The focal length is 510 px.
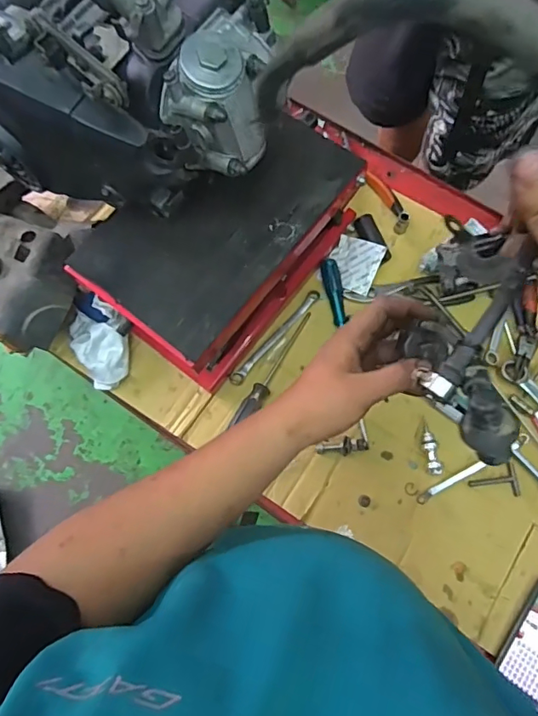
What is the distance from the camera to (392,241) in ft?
2.741

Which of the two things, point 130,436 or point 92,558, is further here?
point 130,436

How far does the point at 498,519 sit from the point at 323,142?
576 millimetres

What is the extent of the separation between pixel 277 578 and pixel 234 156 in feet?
1.266

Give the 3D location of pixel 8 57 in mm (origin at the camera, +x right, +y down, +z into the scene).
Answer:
(-235, -272, 463)

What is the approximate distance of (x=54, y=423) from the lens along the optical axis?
4.858 feet

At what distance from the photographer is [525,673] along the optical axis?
2.133ft

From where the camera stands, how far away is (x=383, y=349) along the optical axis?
45.5 cm

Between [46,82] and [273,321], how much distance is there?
0.424 meters

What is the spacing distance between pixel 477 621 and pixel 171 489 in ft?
1.688

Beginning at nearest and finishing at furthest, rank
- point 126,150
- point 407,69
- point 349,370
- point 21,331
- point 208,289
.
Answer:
point 349,370 < point 126,150 < point 208,289 < point 21,331 < point 407,69

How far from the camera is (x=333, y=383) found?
0.397 metres

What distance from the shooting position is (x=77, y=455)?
1466mm

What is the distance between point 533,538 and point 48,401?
1286 mm

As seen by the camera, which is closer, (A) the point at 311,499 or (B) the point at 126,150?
(B) the point at 126,150

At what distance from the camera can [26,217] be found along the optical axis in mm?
823

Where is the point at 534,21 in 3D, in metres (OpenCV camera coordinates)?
(0.102, -0.130, 0.198)

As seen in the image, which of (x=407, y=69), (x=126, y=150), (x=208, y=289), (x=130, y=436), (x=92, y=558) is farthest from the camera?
(x=130, y=436)

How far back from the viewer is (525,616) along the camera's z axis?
670 mm

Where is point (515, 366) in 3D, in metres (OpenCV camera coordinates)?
(0.359, 0.012, 0.747)

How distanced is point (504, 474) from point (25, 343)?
704mm

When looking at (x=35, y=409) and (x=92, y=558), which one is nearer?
(x=92, y=558)

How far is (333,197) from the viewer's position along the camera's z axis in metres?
0.670
